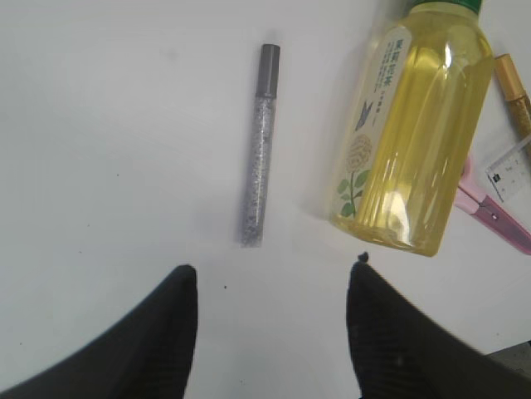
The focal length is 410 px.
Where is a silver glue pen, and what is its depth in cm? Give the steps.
Location: (258, 150)
Edge pixels: (250, 247), (271, 44)
Apparent size = sqrt((271 - 250)^2 + (247 - 44)^2) = 204 px
True size ≈ 12.8 cm
Distance from the camera = focal length * true size / apparent size = 410 * 12.8 / 204 = 25.7 cm
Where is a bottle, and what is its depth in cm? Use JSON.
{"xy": [406, 141], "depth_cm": 23.1}
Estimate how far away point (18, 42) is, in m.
0.232
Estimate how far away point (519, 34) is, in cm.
29.8
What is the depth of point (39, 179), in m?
0.241
